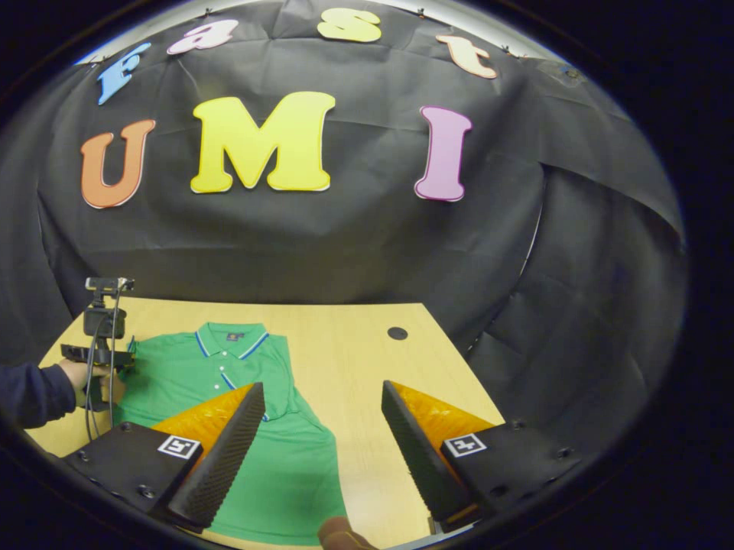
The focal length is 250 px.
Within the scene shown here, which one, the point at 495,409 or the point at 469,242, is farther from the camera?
the point at 469,242

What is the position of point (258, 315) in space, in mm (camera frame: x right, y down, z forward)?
(-285, 124, 599)

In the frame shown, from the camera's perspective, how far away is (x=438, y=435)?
0.082 meters

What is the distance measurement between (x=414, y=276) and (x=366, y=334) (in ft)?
0.837

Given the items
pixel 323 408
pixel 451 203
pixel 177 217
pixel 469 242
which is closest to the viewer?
pixel 323 408

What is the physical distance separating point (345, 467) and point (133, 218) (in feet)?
2.680

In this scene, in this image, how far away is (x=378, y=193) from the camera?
0.584 meters

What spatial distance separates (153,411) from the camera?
23.1cm

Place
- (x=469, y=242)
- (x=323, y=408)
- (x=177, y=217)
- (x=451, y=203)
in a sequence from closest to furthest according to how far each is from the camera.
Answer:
1. (x=323, y=408)
2. (x=177, y=217)
3. (x=451, y=203)
4. (x=469, y=242)

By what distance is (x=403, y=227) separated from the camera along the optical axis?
64.5cm

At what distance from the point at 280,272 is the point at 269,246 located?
89 millimetres

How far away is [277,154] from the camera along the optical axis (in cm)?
48.7

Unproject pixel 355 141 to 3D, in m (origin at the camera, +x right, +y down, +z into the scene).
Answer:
(-0.012, -0.366, 0.515)

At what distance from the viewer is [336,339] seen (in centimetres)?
56.7

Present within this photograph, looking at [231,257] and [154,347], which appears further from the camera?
[231,257]

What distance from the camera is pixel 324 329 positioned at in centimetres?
59.8

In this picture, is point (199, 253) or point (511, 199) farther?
point (511, 199)

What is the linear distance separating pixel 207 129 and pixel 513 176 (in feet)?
2.963

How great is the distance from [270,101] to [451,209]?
0.581 m

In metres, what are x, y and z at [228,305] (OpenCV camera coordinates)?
(-0.384, 0.099, 0.607)

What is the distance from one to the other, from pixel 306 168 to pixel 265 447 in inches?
25.47

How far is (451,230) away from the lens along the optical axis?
2.242 feet

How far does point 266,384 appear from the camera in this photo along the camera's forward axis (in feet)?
1.275
